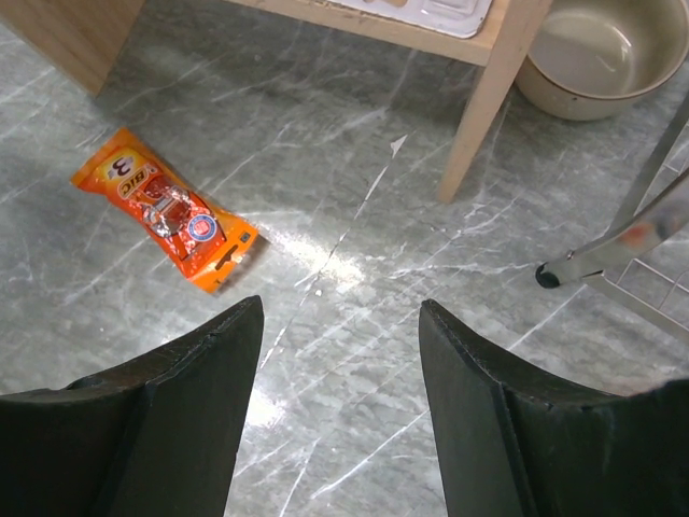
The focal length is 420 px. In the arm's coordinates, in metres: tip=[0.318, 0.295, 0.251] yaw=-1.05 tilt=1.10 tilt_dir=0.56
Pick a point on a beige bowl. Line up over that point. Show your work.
Beige bowl: pixel (601, 54)
Going straight down, the gripper lands at: (370, 336)
Offset right in the image ≈ 0.228 m
Offset up in the image ≈ 0.273 m
Image right, in the arm's axes = (cos(yaw), sin(yaw)) = (cos(-1.05), sin(-1.05)) = (0.498, -0.867)
Image up, in the arm's axes = (-sin(yaw), cos(yaw)) = (0.867, 0.498)
Move = offset right × image right + offset up × image up = 0.228 × (0.498, -0.867) + 0.273 × (0.867, 0.498) = (0.350, -0.062) m
Target = tip + move = (0.318, 0.295) + (0.350, -0.062) = (0.668, 0.233) m
Length of the move = √(0.350² + (-0.062)²) = 0.355 m
Already lined up (within 0.02 m)? 0.355 ≥ 0.02, so no
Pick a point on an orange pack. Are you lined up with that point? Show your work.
Orange pack: pixel (205, 237)
Going straight down, the gripper lands at: (370, 336)
Offset right in the image ≈ -0.149 m
Offset up in the image ≈ 0.086 m
Image right, in the arm's axes = (cos(yaw), sin(yaw)) = (cos(-1.05), sin(-1.05)) = (0.498, -0.867)
Image up, in the arm's axes = (-sin(yaw), cos(yaw)) = (0.867, 0.498)
Move = offset right × image right + offset up × image up = -0.149 × (0.498, -0.867) + 0.086 × (0.867, 0.498) = (0.000, 0.172) m
Target = tip + move = (0.318, 0.295) + (0.000, 0.172) = (0.318, 0.467) m
Length of the move = √(0.000² + 0.172²) = 0.172 m
Lined up (within 0.02 m)? 0.172 ≥ 0.02, so no
